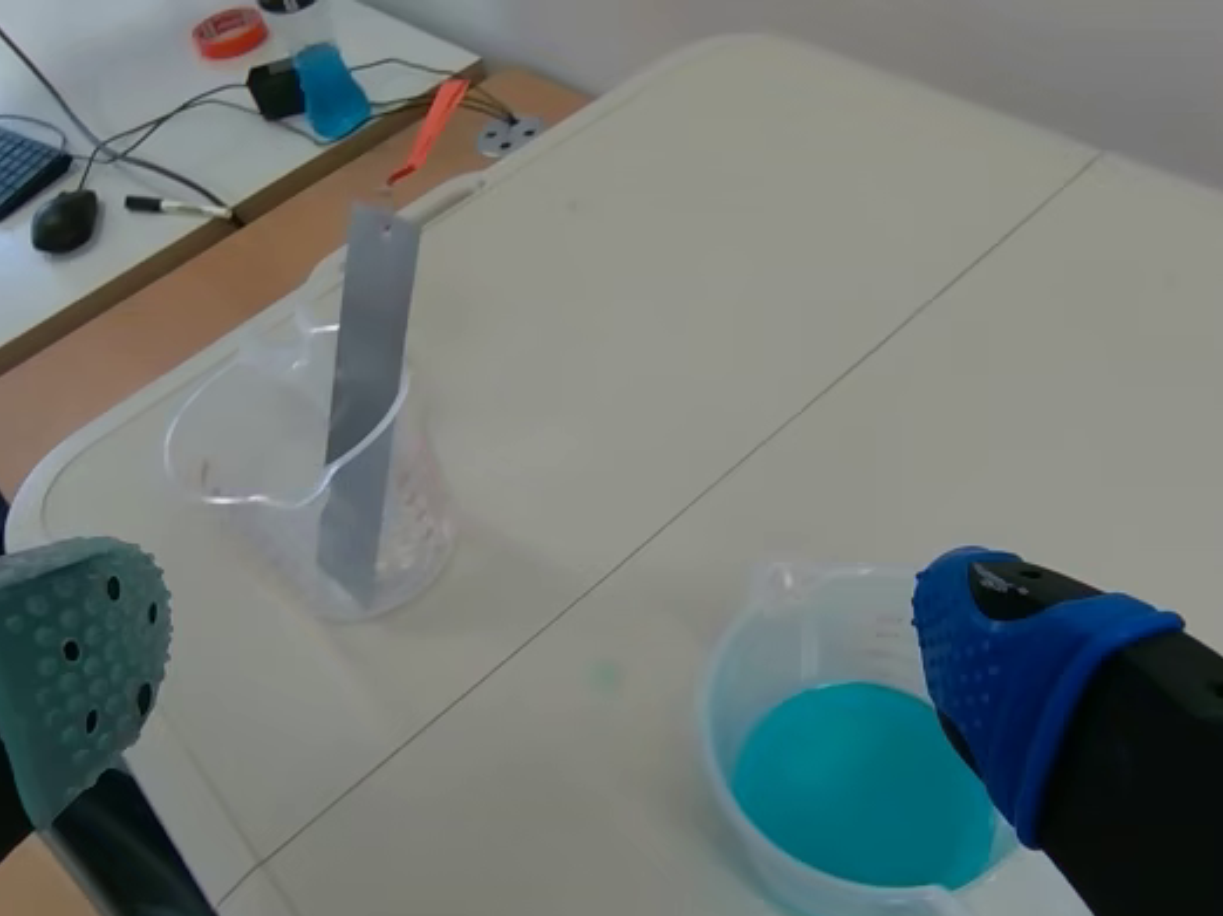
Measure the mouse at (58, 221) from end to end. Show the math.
True size ≈ 6.2 cm
Endpoints: (33, 221), (94, 221)
Size in pixels = 94 - 33 = 61 px
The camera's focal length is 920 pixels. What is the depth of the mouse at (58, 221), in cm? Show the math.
Depth = focal length × true size / size in pixels = 920 × 6.2 / 61 = 93.5 cm
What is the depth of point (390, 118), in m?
1.018
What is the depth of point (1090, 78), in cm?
60.1
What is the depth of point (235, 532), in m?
0.417
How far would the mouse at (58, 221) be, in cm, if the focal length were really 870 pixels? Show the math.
Depth = focal length × true size / size in pixels = 870 × 6.2 / 61 = 88.4 cm
